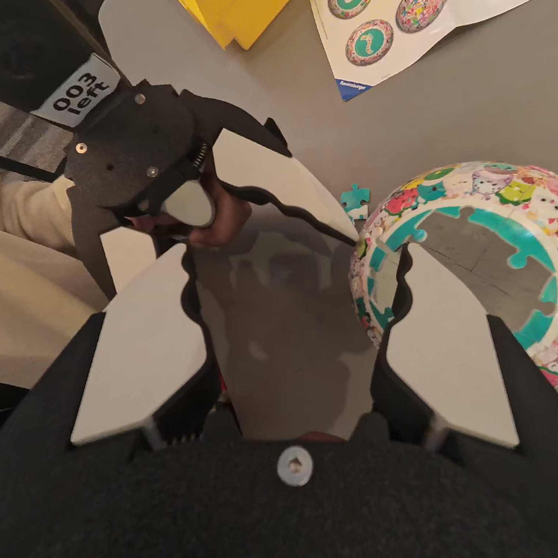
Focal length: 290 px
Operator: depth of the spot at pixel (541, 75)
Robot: About 20.0 cm.
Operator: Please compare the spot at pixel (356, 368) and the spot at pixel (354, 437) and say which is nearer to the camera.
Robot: The spot at pixel (354, 437).
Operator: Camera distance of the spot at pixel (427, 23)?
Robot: About 23.5 cm.
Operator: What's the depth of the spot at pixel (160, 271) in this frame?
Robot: About 10.5 cm.
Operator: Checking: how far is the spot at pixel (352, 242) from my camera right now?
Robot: About 15.2 cm.
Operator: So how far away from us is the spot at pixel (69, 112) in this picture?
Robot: About 14.7 cm.
